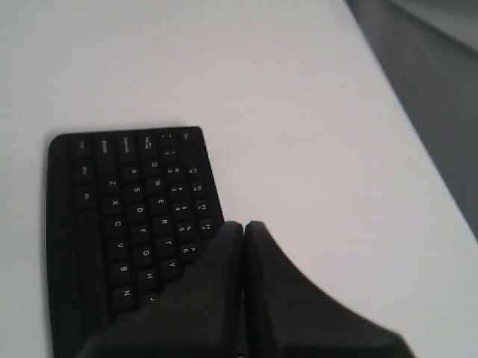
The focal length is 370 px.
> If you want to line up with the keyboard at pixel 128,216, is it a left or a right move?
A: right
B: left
B
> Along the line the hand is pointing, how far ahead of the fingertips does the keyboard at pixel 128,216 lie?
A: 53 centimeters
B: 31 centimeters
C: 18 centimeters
C
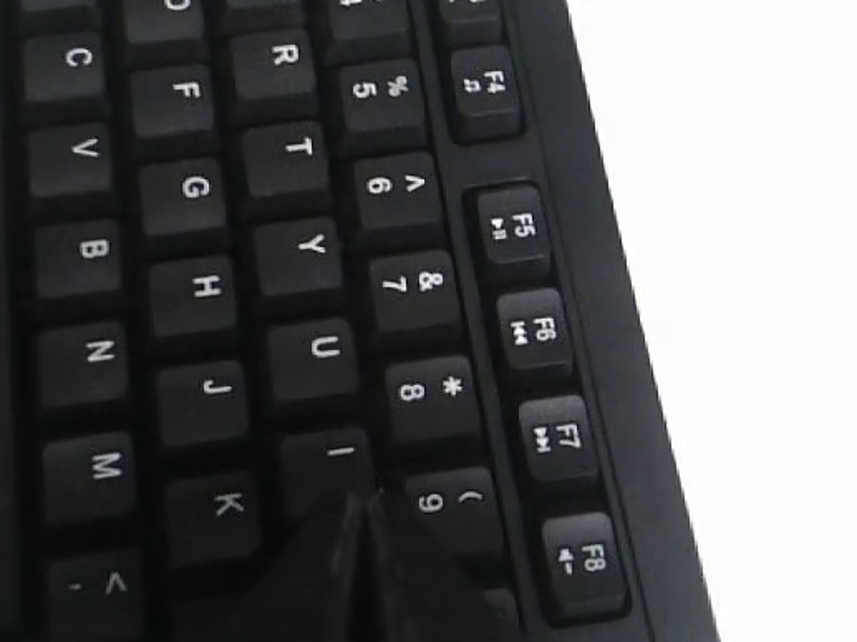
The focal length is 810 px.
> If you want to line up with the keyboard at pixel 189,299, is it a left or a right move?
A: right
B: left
B
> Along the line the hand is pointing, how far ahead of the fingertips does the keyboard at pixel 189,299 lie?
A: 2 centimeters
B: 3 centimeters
B
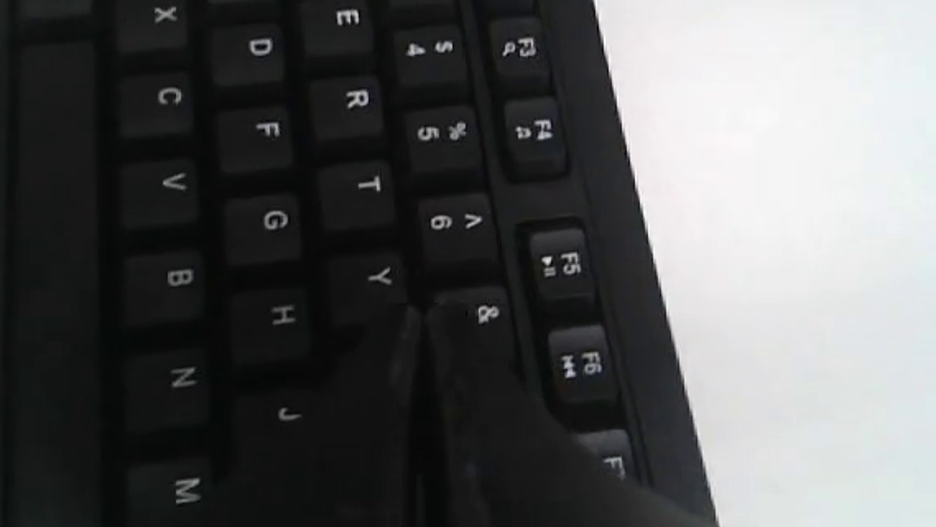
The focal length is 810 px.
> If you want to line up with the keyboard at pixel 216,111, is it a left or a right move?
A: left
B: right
A
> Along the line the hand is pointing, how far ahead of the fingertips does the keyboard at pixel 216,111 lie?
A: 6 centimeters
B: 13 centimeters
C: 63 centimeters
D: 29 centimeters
A
